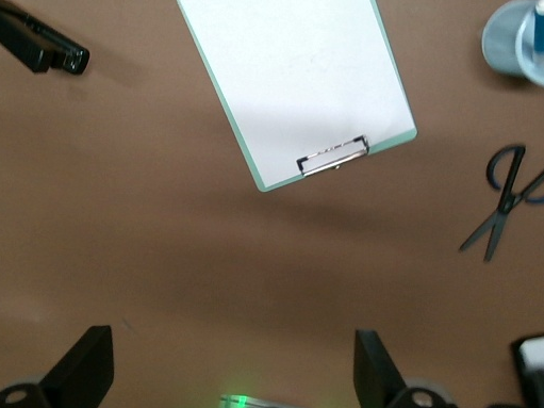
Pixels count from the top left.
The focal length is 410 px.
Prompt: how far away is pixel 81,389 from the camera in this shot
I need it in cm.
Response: That's 12.5 centimetres.

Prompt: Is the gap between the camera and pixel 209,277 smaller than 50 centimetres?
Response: no

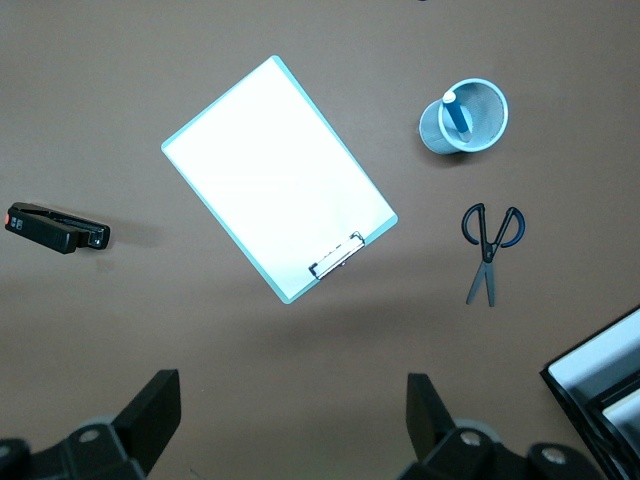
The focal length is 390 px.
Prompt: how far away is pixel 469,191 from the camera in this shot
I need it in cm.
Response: That's 59.3 centimetres.

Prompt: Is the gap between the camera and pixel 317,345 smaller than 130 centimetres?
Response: yes

